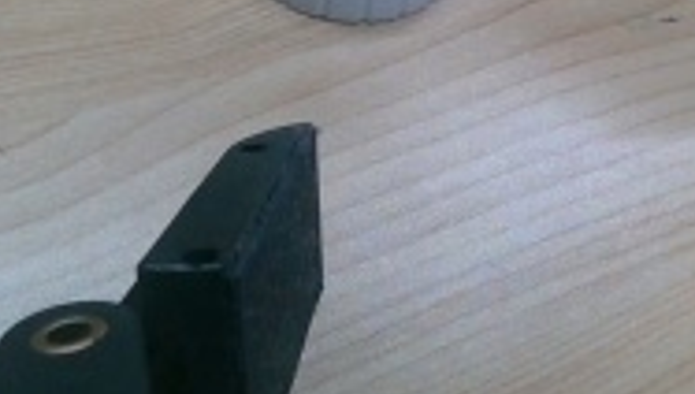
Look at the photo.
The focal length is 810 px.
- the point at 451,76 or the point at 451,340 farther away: The point at 451,76
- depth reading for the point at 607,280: 174 millimetres
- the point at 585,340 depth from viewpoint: 167 millimetres
